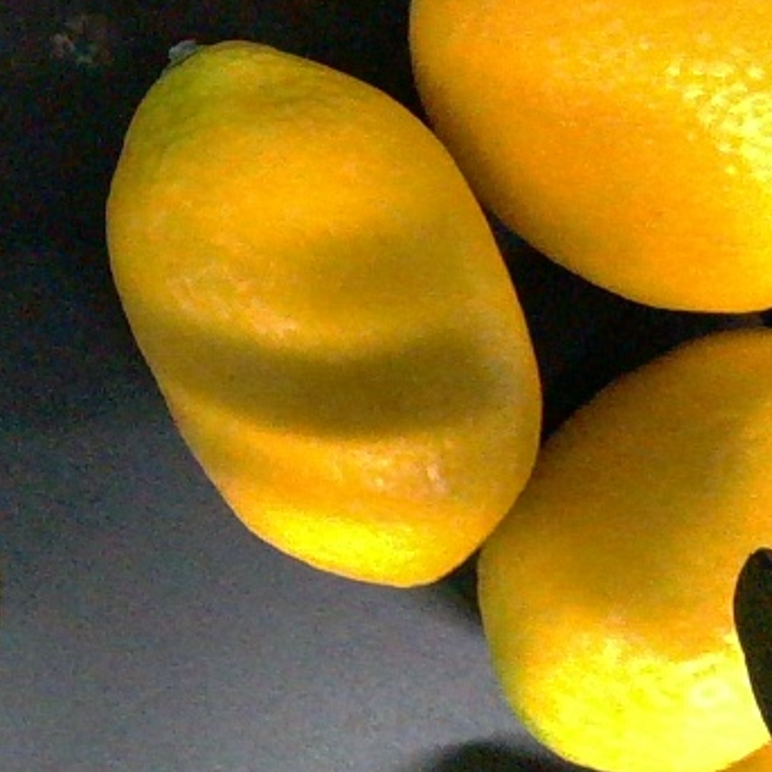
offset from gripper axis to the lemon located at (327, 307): Left: 4 mm, up: 21 mm.
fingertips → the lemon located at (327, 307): 34 mm.
